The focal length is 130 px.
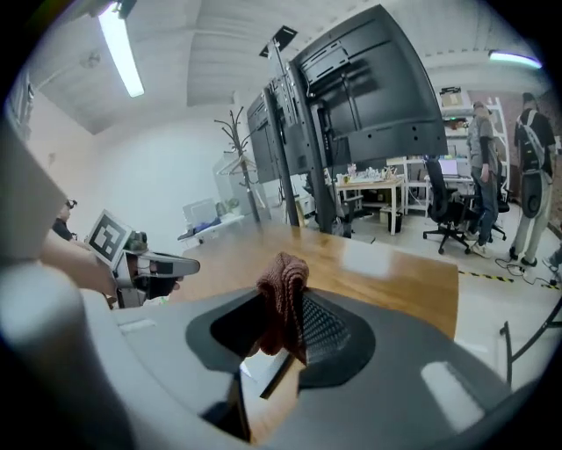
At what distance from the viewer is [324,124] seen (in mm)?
476

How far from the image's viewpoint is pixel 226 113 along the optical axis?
195.9 centimetres

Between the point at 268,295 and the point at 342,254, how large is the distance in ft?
1.056

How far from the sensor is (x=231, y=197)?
5.490 feet

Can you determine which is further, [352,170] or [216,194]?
[352,170]

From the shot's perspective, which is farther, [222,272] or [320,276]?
[222,272]

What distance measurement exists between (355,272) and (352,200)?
3.996 ft

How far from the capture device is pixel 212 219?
122.6cm

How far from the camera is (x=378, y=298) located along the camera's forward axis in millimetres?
194

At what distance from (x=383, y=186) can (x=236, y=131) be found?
1867 millimetres

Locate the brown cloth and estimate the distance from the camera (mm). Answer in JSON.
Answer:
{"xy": [283, 291], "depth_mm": 93}

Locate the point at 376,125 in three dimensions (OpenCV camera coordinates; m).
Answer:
(0.323, -0.338, 0.329)

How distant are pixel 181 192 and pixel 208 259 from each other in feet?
6.243

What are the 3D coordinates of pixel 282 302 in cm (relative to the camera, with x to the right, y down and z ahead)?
(0.0, 6.0, 9.2)

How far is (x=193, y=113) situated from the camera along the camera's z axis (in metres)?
1.653

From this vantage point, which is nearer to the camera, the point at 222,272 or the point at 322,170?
the point at 222,272

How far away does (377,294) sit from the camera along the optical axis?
0.201 metres

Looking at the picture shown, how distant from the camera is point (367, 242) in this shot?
23.40 inches
